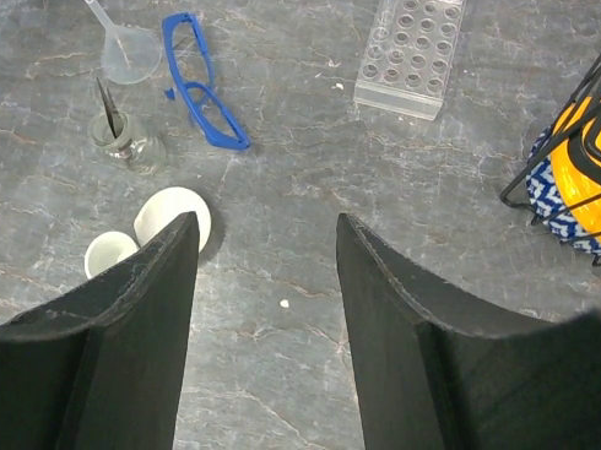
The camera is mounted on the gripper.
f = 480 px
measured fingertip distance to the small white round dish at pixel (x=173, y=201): 0.279m
